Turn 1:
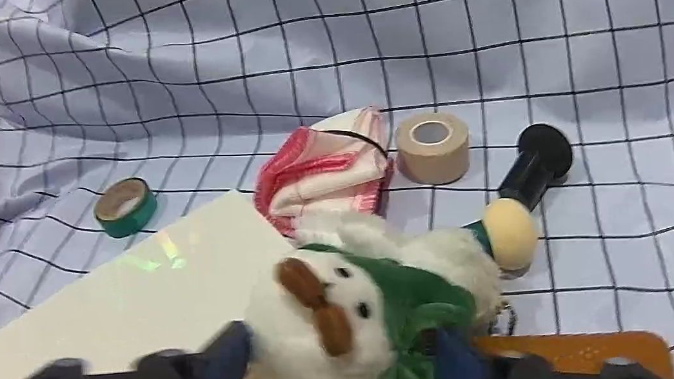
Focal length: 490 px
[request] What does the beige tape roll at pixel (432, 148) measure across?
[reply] 46 millimeters
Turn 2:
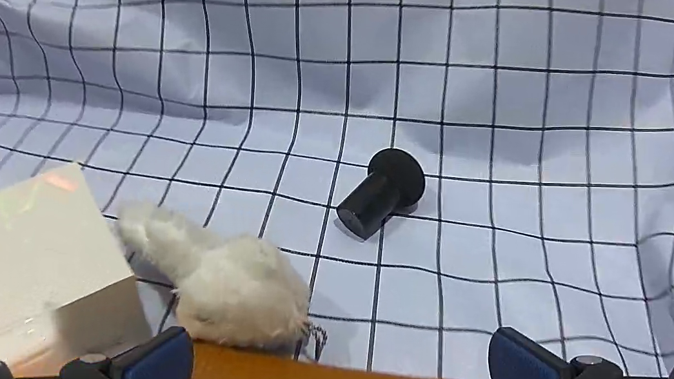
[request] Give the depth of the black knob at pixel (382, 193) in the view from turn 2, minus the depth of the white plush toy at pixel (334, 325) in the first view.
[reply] 164 millimeters
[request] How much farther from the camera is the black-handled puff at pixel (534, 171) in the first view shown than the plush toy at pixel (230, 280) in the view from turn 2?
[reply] 80 millimeters
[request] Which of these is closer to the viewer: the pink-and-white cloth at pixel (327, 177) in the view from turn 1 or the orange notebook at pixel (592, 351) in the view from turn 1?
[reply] the orange notebook
